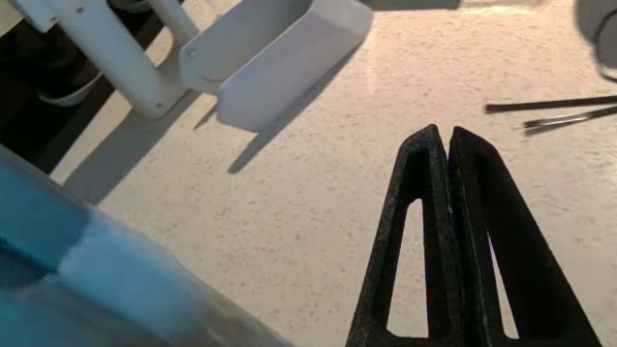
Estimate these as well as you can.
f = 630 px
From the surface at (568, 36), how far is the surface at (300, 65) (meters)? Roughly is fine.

0.21 m

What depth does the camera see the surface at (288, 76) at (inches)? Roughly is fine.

20 in

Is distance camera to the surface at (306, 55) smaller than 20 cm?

nope

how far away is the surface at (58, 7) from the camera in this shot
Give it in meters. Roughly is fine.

0.53 m

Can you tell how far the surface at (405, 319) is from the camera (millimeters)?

354 mm

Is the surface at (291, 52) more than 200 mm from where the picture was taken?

yep

